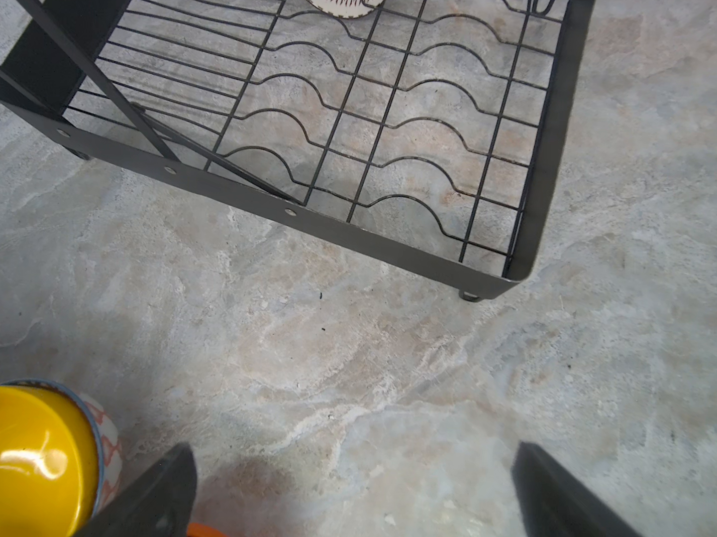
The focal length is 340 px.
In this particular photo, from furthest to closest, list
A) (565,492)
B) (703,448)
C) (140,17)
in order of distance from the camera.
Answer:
1. (140,17)
2. (703,448)
3. (565,492)

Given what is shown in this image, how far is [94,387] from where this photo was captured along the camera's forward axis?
26.3cm

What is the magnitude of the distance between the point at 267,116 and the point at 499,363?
280 mm

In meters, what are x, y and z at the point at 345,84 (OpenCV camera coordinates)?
(-0.013, -0.158, 0.309)

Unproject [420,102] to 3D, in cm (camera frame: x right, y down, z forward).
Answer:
(5.4, -13.9, 30.1)

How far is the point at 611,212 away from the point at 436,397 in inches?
7.99

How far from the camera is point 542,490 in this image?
83mm

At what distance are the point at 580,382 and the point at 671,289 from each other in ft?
0.336

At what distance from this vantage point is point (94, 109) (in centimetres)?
32.1

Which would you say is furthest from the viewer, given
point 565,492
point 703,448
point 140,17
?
point 140,17

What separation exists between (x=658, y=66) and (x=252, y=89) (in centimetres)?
37.3

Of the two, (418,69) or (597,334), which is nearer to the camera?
(597,334)

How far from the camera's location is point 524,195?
0.847ft

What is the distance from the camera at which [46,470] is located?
19.6 cm

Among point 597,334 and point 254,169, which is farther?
point 254,169

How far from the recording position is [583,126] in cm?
29.8

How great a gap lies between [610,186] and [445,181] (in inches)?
5.43

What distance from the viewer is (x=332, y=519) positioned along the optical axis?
0.235m

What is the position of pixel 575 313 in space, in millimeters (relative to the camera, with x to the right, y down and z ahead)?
(167, 33, 261)

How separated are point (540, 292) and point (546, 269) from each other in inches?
0.74

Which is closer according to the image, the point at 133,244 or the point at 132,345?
the point at 132,345

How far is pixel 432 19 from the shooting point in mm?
313

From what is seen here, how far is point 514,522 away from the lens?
0.231 m
